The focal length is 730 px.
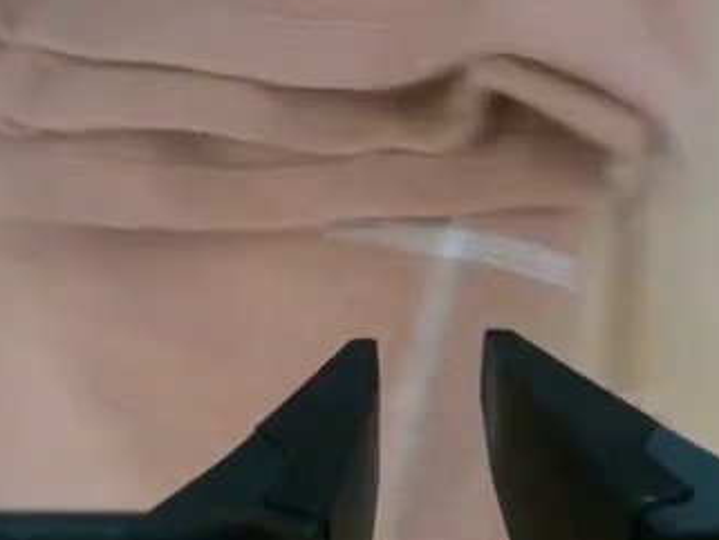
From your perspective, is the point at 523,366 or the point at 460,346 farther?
the point at 460,346

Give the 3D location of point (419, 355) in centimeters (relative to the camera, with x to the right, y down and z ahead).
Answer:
(1.5, 2.1, 17.8)

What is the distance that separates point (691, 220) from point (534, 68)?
0.05 meters

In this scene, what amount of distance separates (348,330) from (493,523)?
58mm

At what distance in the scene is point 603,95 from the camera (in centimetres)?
16.0

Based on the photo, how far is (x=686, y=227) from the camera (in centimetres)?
16.1

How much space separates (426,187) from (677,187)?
5.7 centimetres

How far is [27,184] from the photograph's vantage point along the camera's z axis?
199mm

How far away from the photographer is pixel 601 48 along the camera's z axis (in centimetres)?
15.9

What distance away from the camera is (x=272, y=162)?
183 millimetres

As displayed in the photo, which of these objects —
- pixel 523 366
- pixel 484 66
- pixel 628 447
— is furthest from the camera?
pixel 484 66

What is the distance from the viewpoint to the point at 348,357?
3.85 inches

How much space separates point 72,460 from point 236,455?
156mm

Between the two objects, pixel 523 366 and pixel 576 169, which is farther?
pixel 576 169

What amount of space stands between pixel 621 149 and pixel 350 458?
0.385 feet

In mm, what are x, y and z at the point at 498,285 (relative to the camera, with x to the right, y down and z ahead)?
(33, 4, 173)

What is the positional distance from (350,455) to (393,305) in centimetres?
10.9

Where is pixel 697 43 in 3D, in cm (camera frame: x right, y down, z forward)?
(7.6, -5.1, 16.0)

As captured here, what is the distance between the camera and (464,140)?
0.17 meters

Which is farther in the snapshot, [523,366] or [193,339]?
[193,339]

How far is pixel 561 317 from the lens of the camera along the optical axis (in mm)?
169

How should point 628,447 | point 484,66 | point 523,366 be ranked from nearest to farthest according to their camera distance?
1. point 628,447
2. point 523,366
3. point 484,66

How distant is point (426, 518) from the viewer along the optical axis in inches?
7.02
